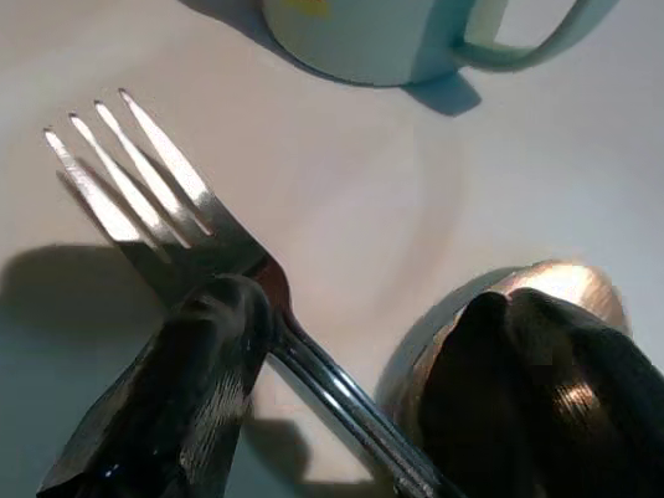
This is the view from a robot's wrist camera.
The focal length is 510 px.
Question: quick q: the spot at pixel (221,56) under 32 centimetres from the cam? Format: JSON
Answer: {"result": true}

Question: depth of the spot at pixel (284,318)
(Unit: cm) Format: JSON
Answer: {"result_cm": 12.0}

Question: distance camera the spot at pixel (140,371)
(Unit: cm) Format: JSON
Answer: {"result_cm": 6.8}

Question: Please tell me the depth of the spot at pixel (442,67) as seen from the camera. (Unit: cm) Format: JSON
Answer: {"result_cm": 16.1}

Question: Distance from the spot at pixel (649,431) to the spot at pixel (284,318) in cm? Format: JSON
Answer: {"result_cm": 7.8}

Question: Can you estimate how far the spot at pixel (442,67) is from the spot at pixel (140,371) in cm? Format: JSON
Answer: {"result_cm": 13.3}

